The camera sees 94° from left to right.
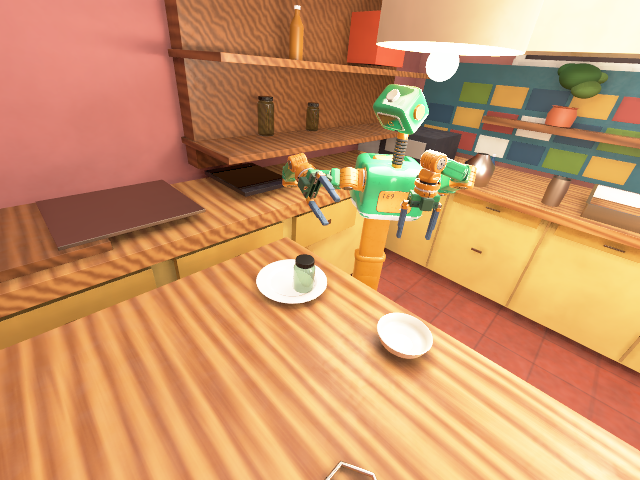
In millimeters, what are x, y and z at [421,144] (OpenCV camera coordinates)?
(809, -761, 2361)

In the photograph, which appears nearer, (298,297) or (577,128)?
(298,297)

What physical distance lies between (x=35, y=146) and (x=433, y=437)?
1.883m

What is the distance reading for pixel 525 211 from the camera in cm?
195.8

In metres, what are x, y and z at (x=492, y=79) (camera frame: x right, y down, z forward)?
(1.593, -1.482, 2.736)

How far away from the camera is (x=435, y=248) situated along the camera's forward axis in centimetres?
266.4

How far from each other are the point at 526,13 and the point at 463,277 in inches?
84.89

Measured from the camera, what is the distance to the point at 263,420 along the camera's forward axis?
26.45 inches

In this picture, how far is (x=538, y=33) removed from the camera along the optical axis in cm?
206.9

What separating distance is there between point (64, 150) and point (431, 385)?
5.980 ft

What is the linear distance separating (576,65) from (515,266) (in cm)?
157.0

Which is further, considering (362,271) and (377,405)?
(362,271)

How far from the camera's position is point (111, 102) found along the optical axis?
1.462m

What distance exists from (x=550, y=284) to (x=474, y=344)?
691 mm

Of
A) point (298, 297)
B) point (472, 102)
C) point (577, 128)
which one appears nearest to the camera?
point (298, 297)

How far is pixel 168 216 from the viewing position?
4.276ft

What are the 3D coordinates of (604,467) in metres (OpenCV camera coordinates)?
(0.616, 0.493, 0.642)

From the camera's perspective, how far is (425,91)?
318.1 cm

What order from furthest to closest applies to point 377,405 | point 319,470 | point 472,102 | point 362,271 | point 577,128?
1. point 472,102
2. point 577,128
3. point 362,271
4. point 377,405
5. point 319,470

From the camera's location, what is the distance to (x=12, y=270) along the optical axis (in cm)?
95.5

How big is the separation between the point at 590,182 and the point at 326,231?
7.594ft

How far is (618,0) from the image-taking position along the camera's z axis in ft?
5.840
